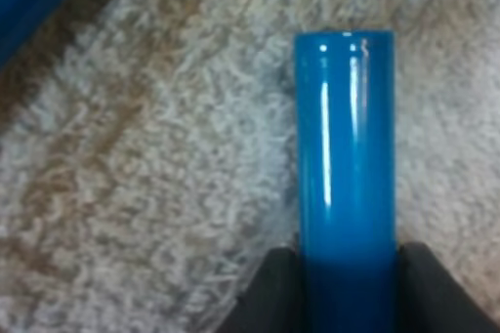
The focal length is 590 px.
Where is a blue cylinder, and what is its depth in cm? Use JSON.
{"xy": [344, 68], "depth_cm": 8.7}
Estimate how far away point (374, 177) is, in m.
0.088
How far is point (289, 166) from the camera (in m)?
0.116
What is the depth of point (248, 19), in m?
0.111
